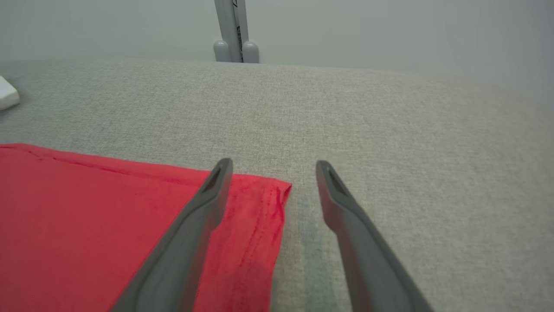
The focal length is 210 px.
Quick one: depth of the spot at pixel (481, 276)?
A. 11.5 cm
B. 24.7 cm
A
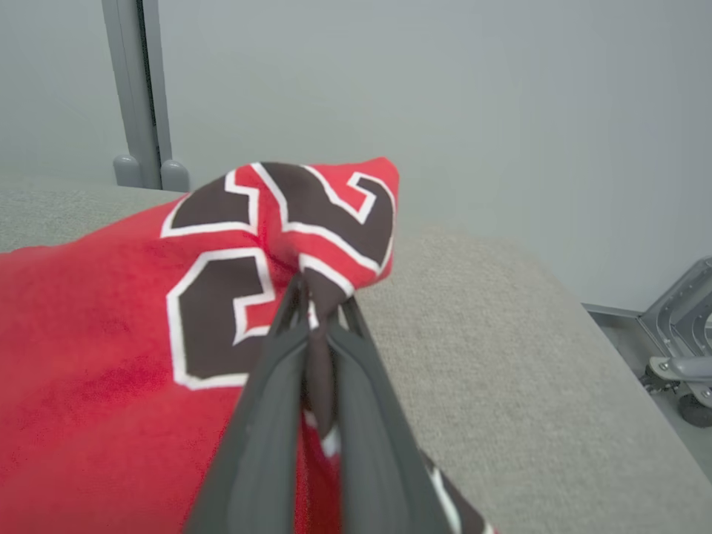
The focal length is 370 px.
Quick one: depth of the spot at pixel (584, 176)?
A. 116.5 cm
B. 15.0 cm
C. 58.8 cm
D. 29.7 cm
C
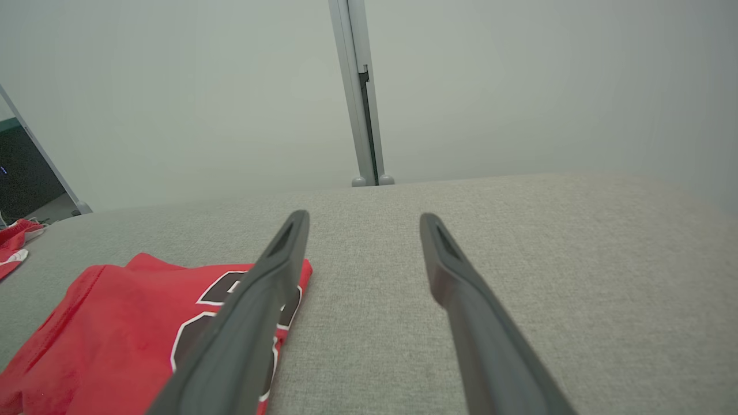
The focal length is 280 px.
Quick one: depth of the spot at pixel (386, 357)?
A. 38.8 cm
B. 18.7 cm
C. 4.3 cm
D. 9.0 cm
B
